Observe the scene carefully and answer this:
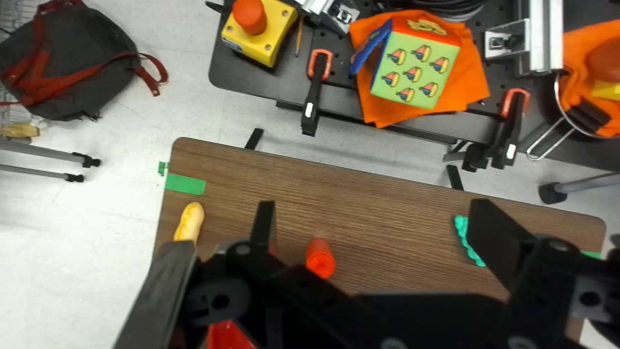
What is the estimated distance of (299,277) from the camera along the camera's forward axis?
93 mm

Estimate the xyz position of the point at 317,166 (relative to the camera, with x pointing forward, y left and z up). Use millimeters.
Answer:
(519, -8, 12)

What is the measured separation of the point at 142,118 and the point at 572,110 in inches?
47.36

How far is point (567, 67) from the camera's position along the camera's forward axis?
442 mm

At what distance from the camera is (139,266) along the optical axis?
1256mm

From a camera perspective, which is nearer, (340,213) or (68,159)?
(340,213)

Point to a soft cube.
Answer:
[411,62]

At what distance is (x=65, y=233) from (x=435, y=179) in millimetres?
1298

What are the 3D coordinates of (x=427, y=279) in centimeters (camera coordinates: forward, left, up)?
(51.5, -16.9, -15.1)

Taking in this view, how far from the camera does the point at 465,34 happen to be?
17.97 inches

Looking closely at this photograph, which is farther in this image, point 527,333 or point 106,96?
point 106,96

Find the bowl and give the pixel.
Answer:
(226, 336)

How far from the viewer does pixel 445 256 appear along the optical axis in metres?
0.513

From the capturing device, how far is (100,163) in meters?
1.244

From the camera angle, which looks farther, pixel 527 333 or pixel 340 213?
pixel 340 213

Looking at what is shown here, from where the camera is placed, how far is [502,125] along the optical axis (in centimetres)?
47.5

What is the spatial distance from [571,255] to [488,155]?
401 millimetres

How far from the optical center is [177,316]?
0.086 meters

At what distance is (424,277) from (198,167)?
367 mm
